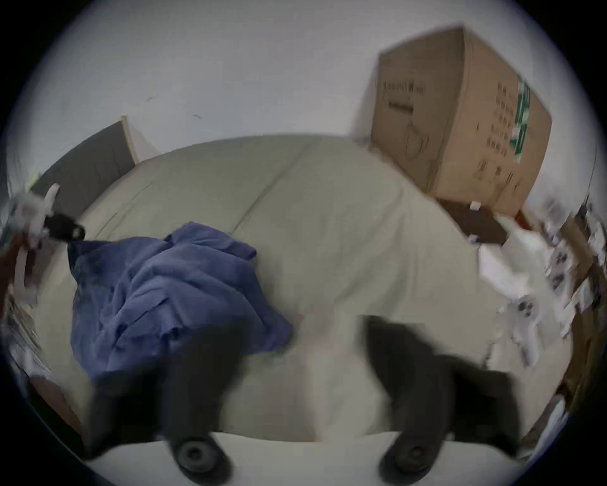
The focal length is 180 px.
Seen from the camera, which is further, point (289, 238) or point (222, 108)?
point (222, 108)

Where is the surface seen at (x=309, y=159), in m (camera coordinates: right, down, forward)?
(0.019, -0.250, 0.498)

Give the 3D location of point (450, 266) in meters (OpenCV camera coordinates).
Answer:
(0.238, 0.038, 0.226)

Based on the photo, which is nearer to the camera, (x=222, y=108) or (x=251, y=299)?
(x=251, y=299)

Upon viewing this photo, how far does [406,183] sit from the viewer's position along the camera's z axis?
1.375ft

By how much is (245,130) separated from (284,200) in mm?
734

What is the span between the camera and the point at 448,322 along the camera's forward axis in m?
0.17

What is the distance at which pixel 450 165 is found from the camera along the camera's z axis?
315 millimetres

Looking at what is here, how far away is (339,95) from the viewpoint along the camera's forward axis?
66.4 centimetres

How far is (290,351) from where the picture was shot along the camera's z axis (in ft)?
0.52

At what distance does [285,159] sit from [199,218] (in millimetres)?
319

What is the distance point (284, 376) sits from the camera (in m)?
0.14

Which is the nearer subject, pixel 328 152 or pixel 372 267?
pixel 372 267

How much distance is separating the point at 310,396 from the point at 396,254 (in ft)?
0.71

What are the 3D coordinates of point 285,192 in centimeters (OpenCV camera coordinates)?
(-3.8, -10.5, 35.9)

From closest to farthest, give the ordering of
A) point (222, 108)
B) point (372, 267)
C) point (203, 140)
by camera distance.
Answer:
point (372, 267) → point (222, 108) → point (203, 140)

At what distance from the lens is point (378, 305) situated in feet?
0.63

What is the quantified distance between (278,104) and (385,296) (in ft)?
3.04

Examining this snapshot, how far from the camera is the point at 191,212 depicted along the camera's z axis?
0.32 metres

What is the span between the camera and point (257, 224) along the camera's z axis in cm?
28.9

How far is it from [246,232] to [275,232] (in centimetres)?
4.7

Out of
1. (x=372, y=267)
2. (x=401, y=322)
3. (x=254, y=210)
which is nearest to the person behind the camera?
(x=401, y=322)

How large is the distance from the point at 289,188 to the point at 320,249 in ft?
0.60
